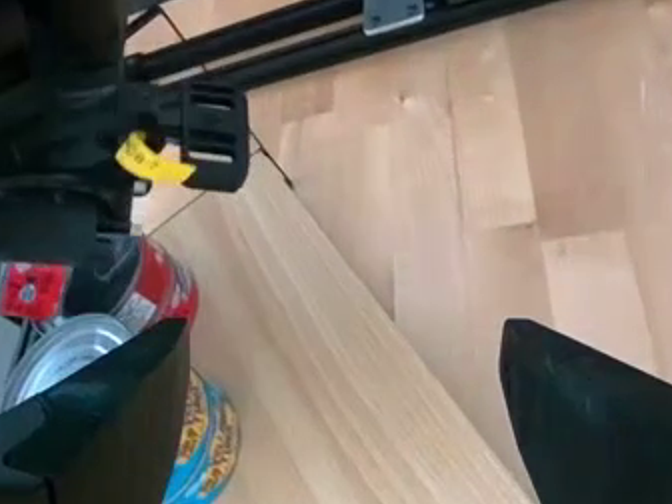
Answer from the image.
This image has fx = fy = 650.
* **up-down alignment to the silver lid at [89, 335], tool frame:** 3.9 inches down
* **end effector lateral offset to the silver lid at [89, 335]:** 4.3 inches left
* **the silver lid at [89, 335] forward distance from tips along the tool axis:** 7.3 inches
